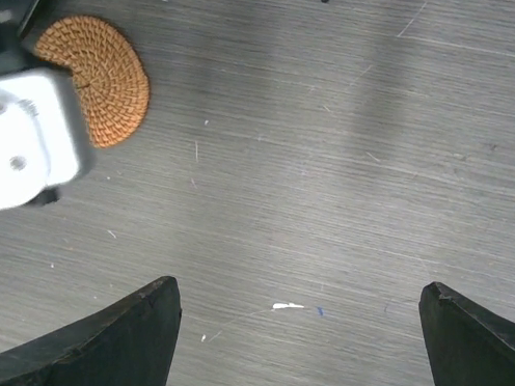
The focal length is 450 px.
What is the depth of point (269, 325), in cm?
39.8
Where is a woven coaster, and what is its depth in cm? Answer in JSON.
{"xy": [82, 45], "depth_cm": 34.3}
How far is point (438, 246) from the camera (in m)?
0.347
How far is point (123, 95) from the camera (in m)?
0.352
